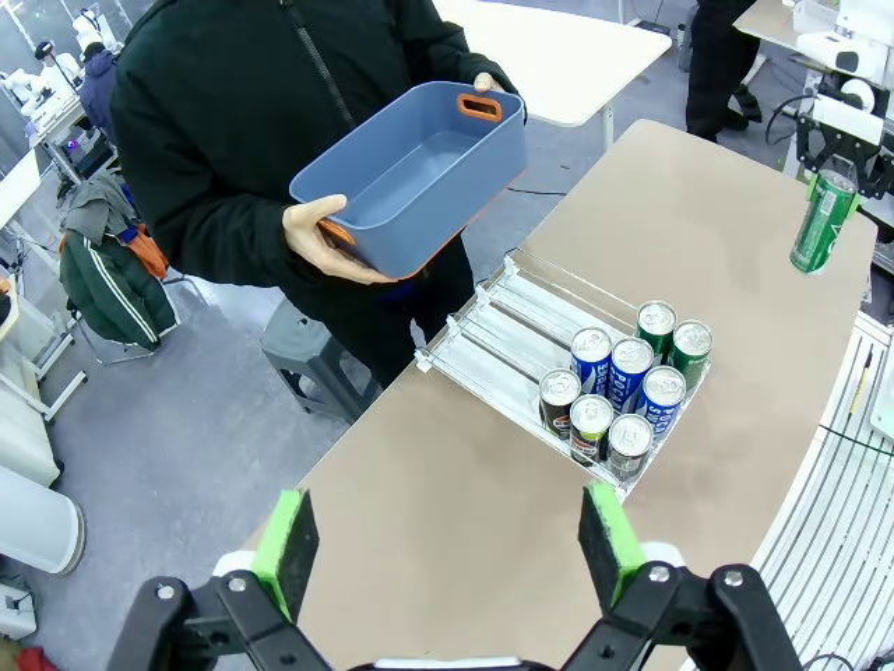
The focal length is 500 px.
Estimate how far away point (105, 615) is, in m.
1.50
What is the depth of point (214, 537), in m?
1.64
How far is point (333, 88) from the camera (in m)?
0.62
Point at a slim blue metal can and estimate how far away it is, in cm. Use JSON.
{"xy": [662, 394], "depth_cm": 54.2}
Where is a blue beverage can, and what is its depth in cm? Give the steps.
Pixel: (591, 345)
Edges: (573, 361), (609, 361)
Apparent span = 609 - 573 = 36 px
Actual span ≈ 4.5 cm
Distance = focal length · actual span / apparent span = 500 · 4.5 / 36 = 62.5 cm
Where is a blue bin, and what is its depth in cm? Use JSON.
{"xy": [421, 168], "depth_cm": 68.1}
